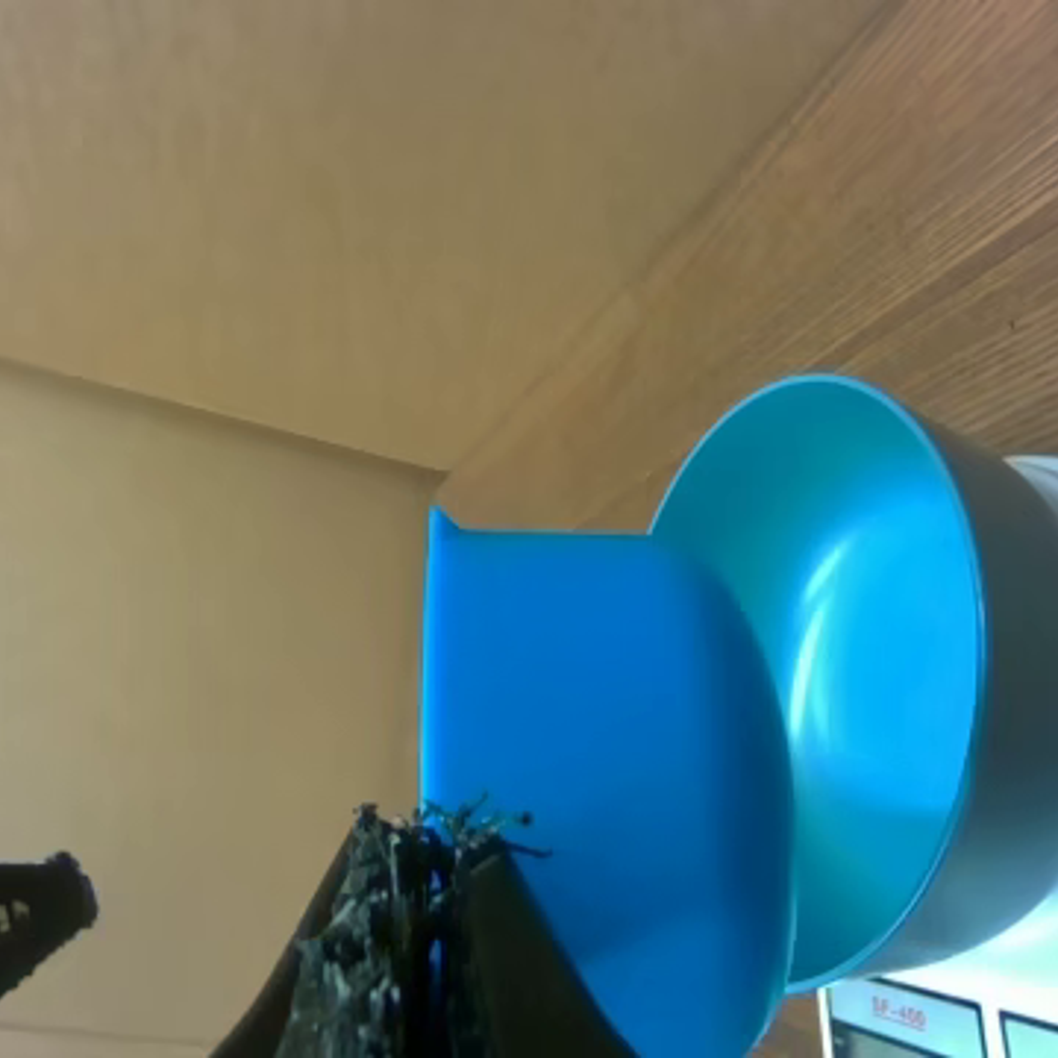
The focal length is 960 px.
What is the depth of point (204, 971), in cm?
92.5
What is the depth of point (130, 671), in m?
0.929
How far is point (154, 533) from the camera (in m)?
0.955
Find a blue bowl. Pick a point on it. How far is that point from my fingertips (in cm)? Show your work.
Where the fingertips would meet: at (448, 873), depth ~ 9.5 cm
Blue bowl: at (886, 548), depth ~ 30.5 cm
Ahead = object depth - fingertip depth = 30.5 - 9.5 = 21.0 cm
Right of the fingertips ~ 14.0 cm
Down from the fingertips ~ -2.7 cm
Distance = sqrt(ahead**2 + right**2 + down**2) = sqrt(21.0**2 + 14.0**2 + (-2.7)**2) = 25.4 cm
